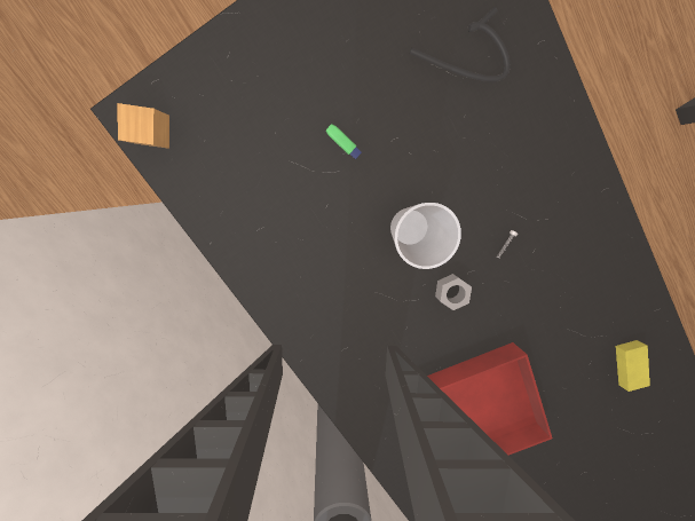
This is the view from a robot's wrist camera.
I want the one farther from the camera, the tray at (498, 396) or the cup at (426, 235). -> tray
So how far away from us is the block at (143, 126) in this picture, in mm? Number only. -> 346
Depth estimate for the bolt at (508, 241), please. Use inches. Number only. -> 17
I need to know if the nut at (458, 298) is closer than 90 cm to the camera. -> yes
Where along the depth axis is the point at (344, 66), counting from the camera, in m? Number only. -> 0.38
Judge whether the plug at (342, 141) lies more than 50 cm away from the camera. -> no
